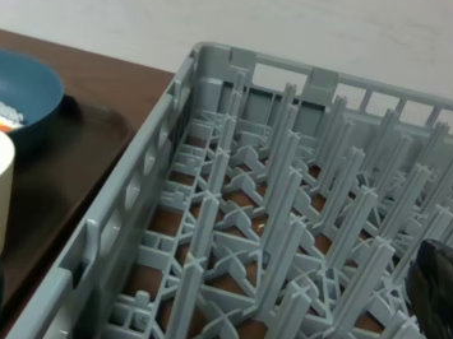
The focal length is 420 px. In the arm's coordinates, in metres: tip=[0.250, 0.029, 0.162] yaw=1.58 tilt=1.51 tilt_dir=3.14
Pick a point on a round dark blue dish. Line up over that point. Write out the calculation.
Round dark blue dish: pixel (19, 83)
Spot straight below the gripper: below the picture
Offset right in the picture ≈ -0.184 m
Offset up in the picture ≈ 0.361 m
Picture right, in the arm's axes = (cos(yaw), sin(yaw)) = (cos(1.58), sin(1.58)) = (-0.009, 1.000)
Picture up, in the arm's axes = (-sin(yaw), cos(yaw)) = (-1.000, -0.009)
Move = offset right · picture right + offset up · picture up = -0.184 · (-0.009, 1.000) + 0.361 · (-1.000, -0.009) = (-0.359, -0.187) m
New position = tip + move = (0.250, 0.029) + (-0.359, -0.187) = (-0.109, -0.158) m
Length of the move = √((-0.359)² + (-0.187)²) = 0.405 m
Lined up to begin with (within 0.02 m)? 0.405 ≥ 0.02, so no
